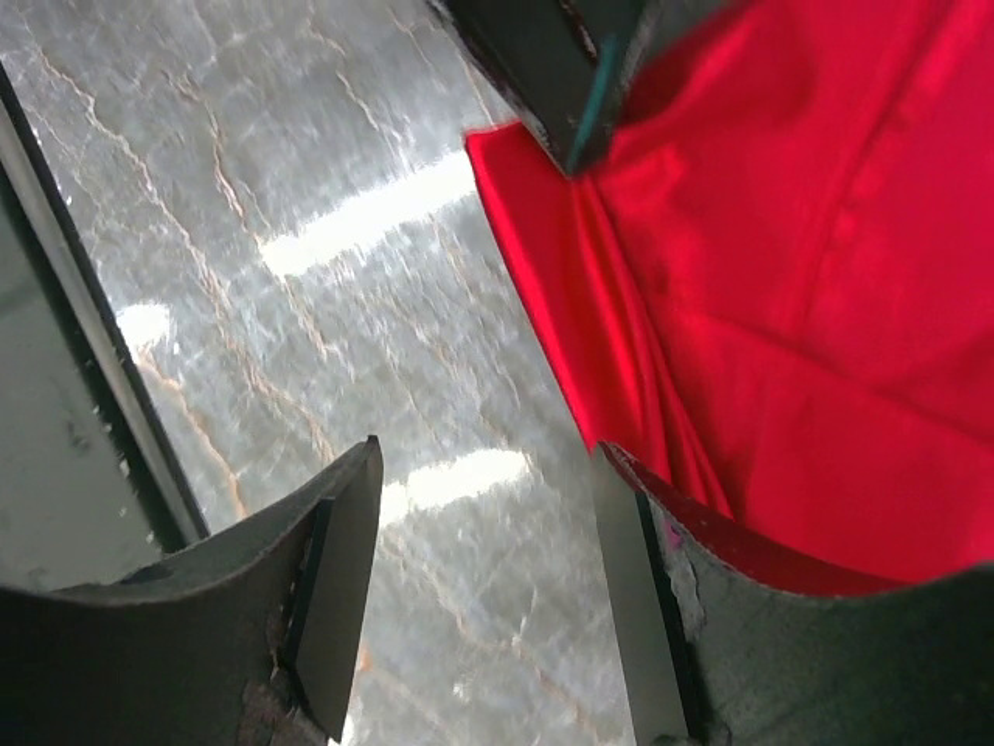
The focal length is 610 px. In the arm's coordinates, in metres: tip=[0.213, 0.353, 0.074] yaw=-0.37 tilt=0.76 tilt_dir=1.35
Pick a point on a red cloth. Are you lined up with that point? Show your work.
Red cloth: pixel (757, 296)
Where the gripper would land, going straight down: (513, 413)
Gap right in the image ≈ 0.077 m
Gap up in the image ≈ 0.039 m
Image right, in the arm's axes = (cos(yaw), sin(yaw)) = (cos(-0.37), sin(-0.37)) = (0.932, -0.362)
Image up, in the arm's axes = (-sin(yaw), cos(yaw)) = (0.362, 0.932)
Move = gap right × image right + gap up × image up = 0.077 × (0.932, -0.362) + 0.039 × (0.362, 0.932) = (0.086, 0.008) m
New position = tip + move = (0.213, 0.353) + (0.086, 0.008) = (0.299, 0.361) m
Distance to move = √(0.086² + 0.008²) = 0.086 m
Lined up (within 0.02 m)? 0.086 ≥ 0.02, so no
